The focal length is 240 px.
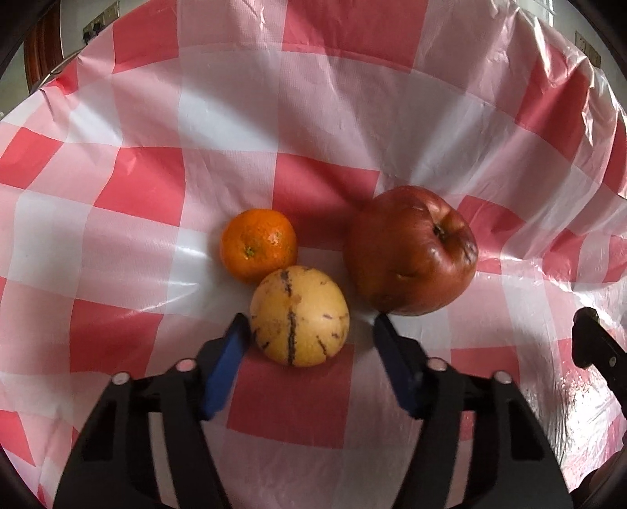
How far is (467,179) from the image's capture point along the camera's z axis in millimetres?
108

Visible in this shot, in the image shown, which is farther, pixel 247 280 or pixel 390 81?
pixel 247 280

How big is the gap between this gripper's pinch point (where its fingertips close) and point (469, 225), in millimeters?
119

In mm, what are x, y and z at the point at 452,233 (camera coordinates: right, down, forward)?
(60, -10, 91)

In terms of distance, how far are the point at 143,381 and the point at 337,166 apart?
13.0 centimetres

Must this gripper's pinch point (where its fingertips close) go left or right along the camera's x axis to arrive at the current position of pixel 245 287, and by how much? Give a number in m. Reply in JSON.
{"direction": "left", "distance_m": 0.040}

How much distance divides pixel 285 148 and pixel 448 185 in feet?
0.298

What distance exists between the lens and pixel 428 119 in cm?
8.9

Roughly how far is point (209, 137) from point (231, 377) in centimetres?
11.7

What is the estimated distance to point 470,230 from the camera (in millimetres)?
93

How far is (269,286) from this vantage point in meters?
0.098

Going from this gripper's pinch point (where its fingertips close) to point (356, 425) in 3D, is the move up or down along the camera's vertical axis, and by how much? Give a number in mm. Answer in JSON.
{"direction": "down", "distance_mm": 46}

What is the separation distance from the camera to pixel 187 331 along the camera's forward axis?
12.3 centimetres

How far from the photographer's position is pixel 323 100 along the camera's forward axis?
0.093 meters

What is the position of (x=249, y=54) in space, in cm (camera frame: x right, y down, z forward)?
(-2.8, -9.0, 7.6)

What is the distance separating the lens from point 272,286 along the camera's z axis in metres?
0.096

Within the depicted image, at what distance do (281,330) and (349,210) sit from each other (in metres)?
0.079

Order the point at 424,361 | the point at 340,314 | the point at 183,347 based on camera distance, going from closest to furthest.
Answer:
the point at 424,361, the point at 340,314, the point at 183,347

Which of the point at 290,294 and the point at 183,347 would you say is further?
the point at 183,347

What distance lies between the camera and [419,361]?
0.247 feet

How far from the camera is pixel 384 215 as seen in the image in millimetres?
95

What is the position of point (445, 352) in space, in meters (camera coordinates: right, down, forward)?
(0.076, 0.054, 0.115)

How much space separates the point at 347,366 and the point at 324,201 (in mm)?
90

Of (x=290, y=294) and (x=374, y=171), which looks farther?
(x=374, y=171)

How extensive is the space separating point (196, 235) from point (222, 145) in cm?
5.5

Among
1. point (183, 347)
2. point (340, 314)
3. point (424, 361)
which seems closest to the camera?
point (424, 361)

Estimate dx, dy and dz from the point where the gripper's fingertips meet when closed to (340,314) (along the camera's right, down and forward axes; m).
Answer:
(0.012, -0.012, -0.034)
